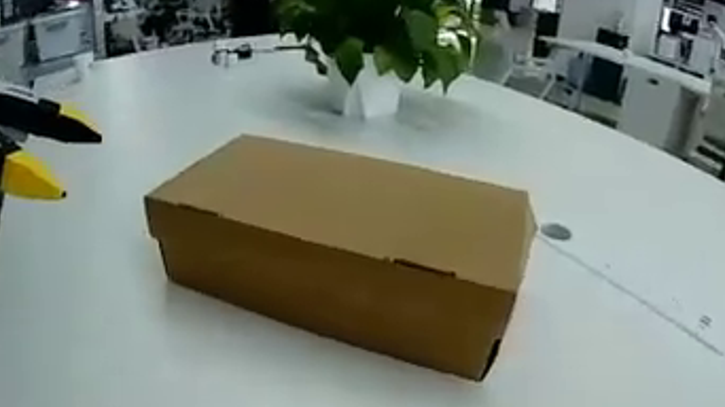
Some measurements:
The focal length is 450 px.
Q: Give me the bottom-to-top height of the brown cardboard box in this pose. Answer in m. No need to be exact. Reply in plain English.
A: As it sits, the brown cardboard box is 0.09 m tall.
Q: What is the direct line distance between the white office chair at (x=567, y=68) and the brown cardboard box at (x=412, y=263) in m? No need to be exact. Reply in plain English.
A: Between the white office chair at (x=567, y=68) and the brown cardboard box at (x=412, y=263), the distance is 4.90 m.
